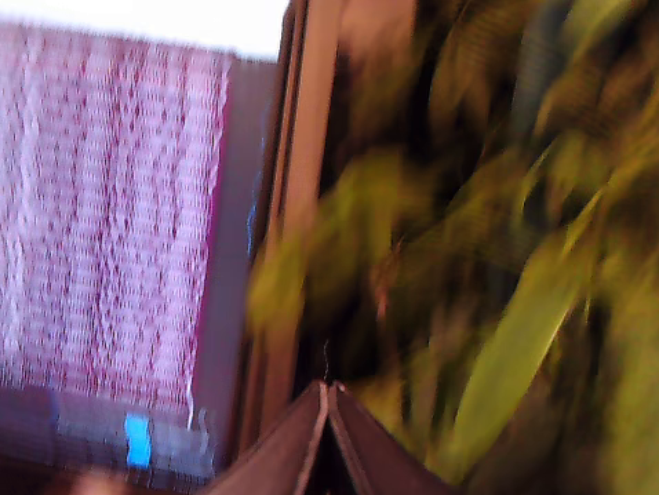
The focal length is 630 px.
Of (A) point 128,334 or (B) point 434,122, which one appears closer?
(A) point 128,334

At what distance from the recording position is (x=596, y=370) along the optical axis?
37.6 cm

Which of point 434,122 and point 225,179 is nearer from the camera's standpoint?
point 225,179

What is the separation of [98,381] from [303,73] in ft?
0.816

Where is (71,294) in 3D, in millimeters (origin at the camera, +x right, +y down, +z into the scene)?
(-174, 32, 420)

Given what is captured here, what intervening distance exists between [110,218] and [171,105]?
0.084 meters

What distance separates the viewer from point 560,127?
45.0cm

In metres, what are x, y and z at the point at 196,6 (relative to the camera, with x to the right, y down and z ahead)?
(-0.083, -0.150, 0.395)

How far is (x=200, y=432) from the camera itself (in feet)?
1.384

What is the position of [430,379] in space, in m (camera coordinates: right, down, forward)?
(0.065, 0.085, 0.401)

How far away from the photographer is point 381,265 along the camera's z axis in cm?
48.1

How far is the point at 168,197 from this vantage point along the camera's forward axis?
0.403m

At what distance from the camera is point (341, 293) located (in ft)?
1.606

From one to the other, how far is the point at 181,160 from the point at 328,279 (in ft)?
0.474

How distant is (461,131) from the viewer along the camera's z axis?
489 millimetres

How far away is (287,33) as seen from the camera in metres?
0.392

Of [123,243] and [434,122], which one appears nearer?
[123,243]

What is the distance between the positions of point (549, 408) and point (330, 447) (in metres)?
0.285

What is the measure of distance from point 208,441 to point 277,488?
0.358 metres

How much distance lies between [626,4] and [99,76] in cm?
33.9

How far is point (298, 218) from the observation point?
1.354ft
